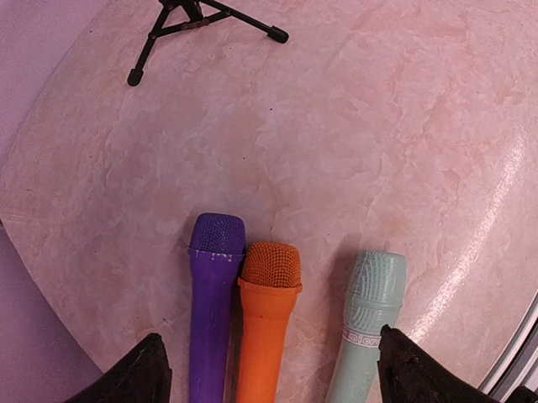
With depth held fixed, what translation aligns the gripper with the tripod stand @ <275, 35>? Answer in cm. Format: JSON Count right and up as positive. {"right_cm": 0.6, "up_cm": 12.1}
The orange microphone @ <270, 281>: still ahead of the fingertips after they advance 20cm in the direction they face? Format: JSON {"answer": false}
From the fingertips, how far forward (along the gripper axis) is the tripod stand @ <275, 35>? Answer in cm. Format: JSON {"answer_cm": 26.0}
